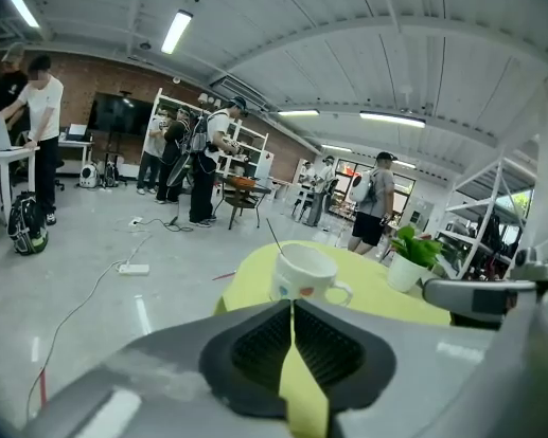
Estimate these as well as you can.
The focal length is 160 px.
Q1. Is the cup at [304, 275] nearer than 0.09m to the camera or not? Return a boolean.
A1. false

Q2. What's the length of the vector from point [323, 83] to point [204, 129]? Answer in m.
A2. ~2.39m

Q3. Determine whether point [178, 219] is positioned at a distance of less than 1.4m from the camera. Return a boolean.
A3. false

Q4. Please tell me the depth of point [204, 129] as seen from the camera. Answer in m.
A4. ~1.61m

